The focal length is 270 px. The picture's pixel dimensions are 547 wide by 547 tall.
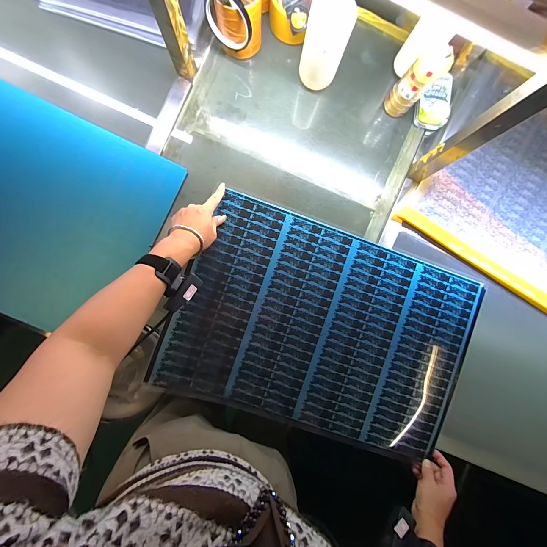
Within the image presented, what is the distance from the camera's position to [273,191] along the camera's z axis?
1.824 ft

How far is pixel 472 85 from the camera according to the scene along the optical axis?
0.56 metres

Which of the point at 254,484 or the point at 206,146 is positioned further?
the point at 206,146

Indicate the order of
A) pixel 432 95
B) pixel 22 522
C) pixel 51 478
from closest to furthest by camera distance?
pixel 22 522
pixel 51 478
pixel 432 95

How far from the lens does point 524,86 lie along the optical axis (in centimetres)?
32.5

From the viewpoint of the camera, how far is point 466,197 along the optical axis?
582 mm

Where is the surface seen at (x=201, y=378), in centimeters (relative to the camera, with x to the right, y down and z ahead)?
(-13.8, 20.3, 52.3)

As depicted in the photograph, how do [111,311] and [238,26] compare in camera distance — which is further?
[238,26]

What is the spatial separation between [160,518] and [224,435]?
1.016 ft

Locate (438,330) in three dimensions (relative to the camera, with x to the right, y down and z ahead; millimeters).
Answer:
(351, 120, 579)

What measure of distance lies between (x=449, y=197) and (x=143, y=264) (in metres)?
0.61

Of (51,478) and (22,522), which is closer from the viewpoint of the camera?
(22,522)

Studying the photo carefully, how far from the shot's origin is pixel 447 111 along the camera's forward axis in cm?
54.1

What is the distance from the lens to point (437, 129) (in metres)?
0.58

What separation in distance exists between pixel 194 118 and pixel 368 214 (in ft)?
1.34

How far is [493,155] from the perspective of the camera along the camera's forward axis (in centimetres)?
58.7

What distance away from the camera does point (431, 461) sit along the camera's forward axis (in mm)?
566

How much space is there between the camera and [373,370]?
56.4 cm

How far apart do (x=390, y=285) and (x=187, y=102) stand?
1.834ft

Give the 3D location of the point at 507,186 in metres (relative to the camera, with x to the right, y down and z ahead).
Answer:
(0.510, -0.188, 0.592)

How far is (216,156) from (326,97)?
0.868 feet

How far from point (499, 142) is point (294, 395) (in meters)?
0.69

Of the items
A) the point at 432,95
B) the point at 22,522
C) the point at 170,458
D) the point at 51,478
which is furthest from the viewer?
the point at 432,95
